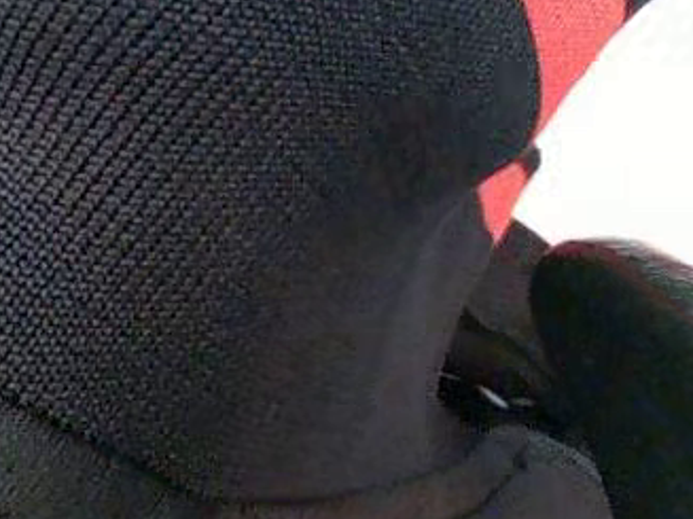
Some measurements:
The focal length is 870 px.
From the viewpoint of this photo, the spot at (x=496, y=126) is 7.1 centimetres away.
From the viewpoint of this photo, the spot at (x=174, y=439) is 6.4 centimetres away.
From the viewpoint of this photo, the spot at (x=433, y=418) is 9.9 centimetres away.
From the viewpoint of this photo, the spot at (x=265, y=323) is 6.5 centimetres away.
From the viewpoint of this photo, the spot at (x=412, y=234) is 7.2 centimetres away.
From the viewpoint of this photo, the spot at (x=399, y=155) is 6.5 centimetres away.
